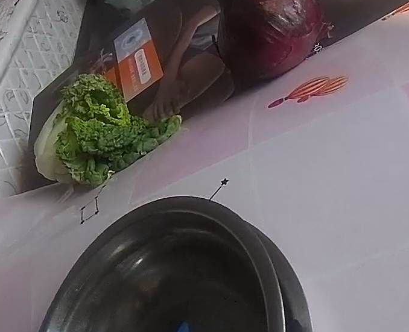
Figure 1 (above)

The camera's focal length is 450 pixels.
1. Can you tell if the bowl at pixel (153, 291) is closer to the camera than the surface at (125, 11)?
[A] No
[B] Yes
[B]
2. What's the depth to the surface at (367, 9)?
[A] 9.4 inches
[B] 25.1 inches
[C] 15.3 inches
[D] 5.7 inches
[C]
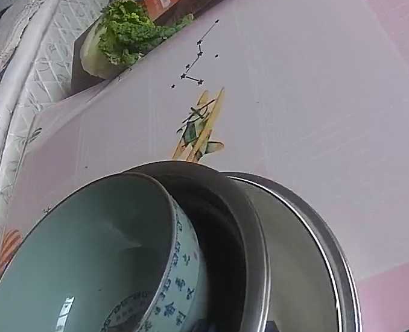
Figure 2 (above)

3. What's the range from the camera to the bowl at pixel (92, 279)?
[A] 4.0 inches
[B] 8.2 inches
[B]
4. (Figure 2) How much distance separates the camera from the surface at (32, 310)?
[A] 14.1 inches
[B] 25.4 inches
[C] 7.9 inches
[C]
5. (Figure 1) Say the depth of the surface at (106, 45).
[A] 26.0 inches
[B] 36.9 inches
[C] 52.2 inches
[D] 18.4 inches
[A]
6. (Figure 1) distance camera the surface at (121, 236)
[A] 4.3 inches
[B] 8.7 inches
[B]
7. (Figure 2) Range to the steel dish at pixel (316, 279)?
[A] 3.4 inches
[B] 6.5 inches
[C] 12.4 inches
[B]
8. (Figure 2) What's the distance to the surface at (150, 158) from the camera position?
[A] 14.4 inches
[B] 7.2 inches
[A]
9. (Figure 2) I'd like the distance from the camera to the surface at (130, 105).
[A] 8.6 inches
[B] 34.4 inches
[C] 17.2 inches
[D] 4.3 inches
[C]
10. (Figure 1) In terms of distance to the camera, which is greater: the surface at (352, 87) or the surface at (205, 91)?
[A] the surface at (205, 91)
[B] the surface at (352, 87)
[A]
